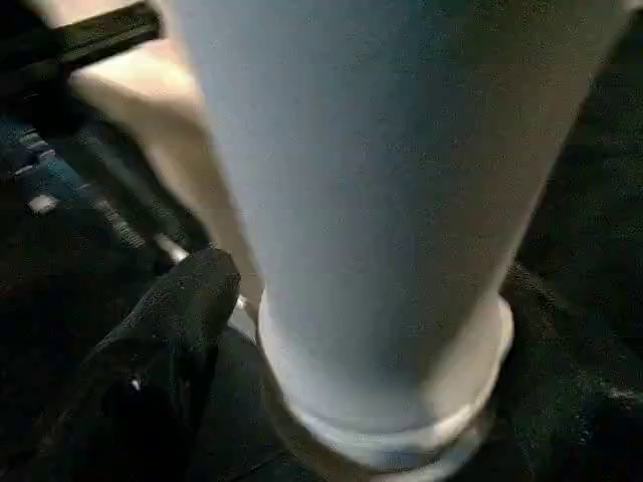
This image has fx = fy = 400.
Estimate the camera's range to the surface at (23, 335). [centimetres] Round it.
About 18 cm.
